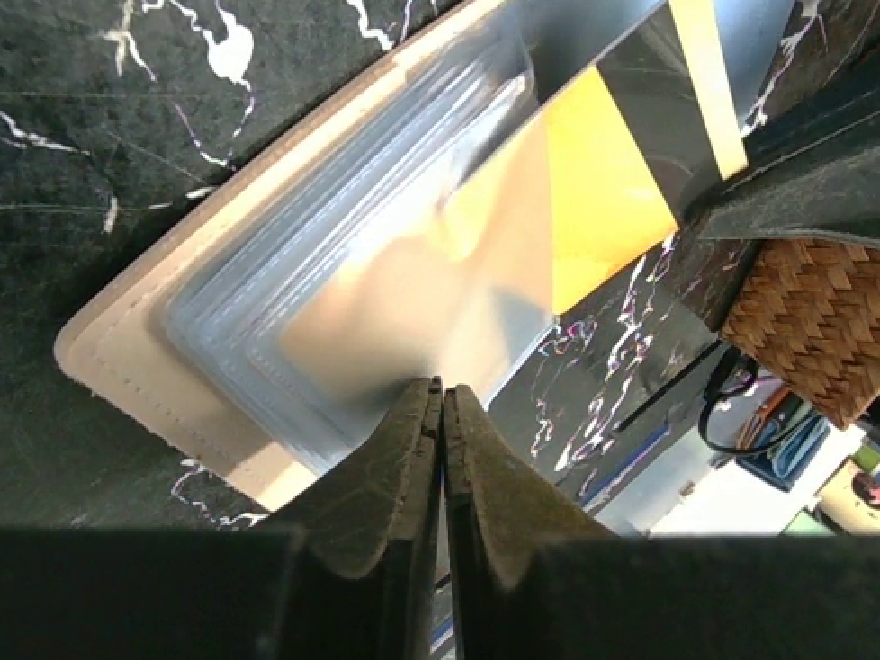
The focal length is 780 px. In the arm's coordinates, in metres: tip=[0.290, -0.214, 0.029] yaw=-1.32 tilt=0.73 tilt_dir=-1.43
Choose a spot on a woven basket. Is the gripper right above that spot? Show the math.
Woven basket: at (843, 310)
Where the gripper would land: (381, 336)
Offset right in the picture: about 0.207 m
Offset up in the picture: about -0.140 m, after correcting for the viewing angle (in raw pixels, the point is above the landing spot)
Picture right, in the arm's axes = (cos(yaw), sin(yaw)) = (cos(-1.32), sin(-1.32)) = (0.248, -0.969)
Picture up, in the arm's axes = (-sin(yaw), cos(yaw)) = (0.969, 0.248)
Move = offset right * picture right + offset up * picture up = 0.207 * (0.248, -0.969) + (-0.140) * (0.969, 0.248) = (-0.084, -0.235) m
New position = tip + move = (0.290, -0.214) + (-0.084, -0.235) = (0.206, -0.449) m
Length of the move = sqrt((-0.084)^2 + (-0.235)^2) = 0.250 m
Lined up (within 0.02 m)? 0.250 >= 0.02, so no
